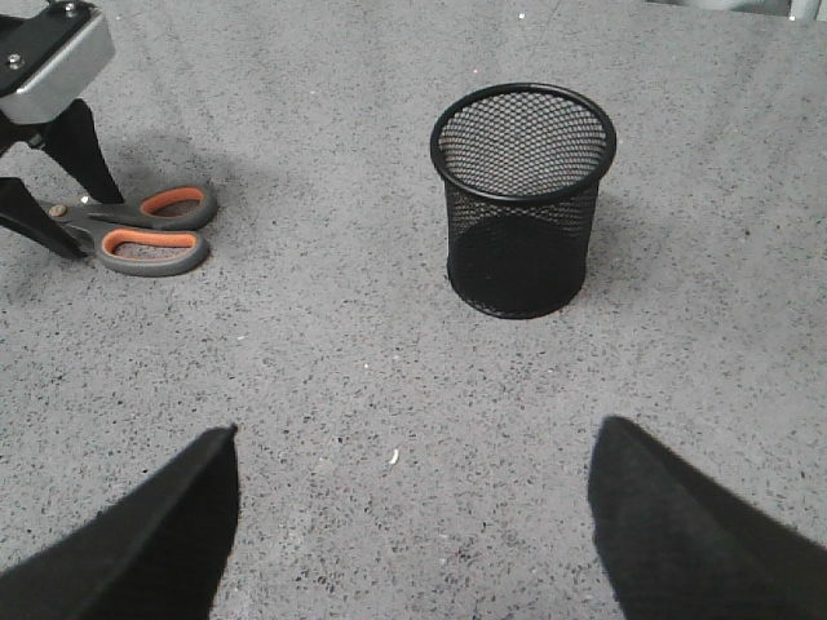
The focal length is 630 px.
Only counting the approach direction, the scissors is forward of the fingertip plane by 31.2 centimetres.
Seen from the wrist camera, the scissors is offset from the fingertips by 20.4 centimetres left.
